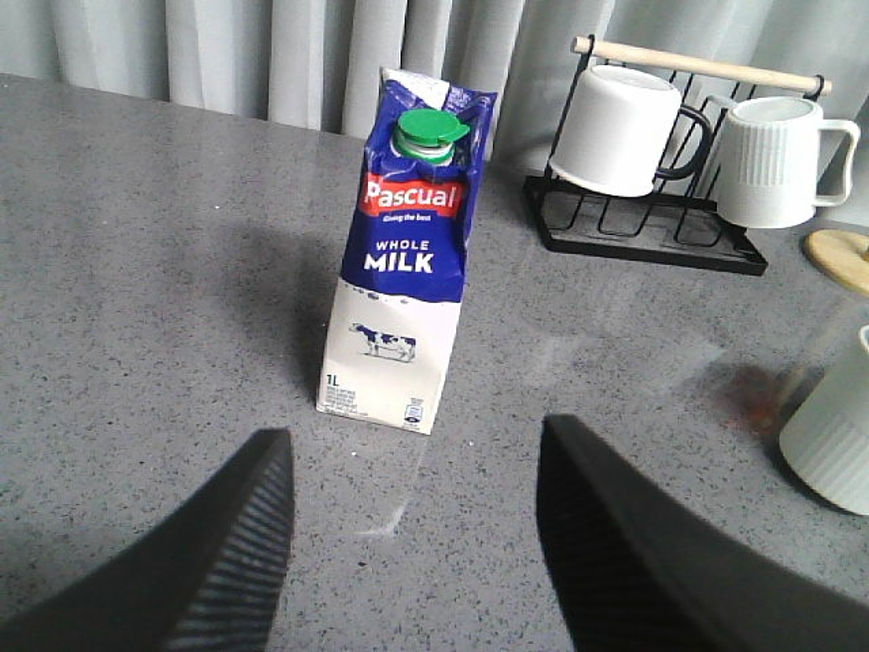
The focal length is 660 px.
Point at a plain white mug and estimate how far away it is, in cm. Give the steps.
Position in the image: (622, 112)
Edge pixels: (567, 113), (703, 161)
Size in pixels = √((703 − 567)² + (161 − 113)²) = 144 px
Actual size ≈ 13.0 cm
Depth = focal length × actual size / size in pixels = 660 × 13.0 / 144 = 59.6 cm
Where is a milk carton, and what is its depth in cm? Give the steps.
Position in the image: (394, 322)
Edge pixels: (373, 421), (442, 82)
Size in pixels = √((442 − 373)² + (421 − 82)²) = 346 px
Actual size ≈ 20.6 cm
Depth = focal length × actual size / size in pixels = 660 × 20.6 / 346 = 39.3 cm
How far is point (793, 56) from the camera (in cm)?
72.4
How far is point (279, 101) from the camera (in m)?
0.748
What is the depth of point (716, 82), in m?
0.633
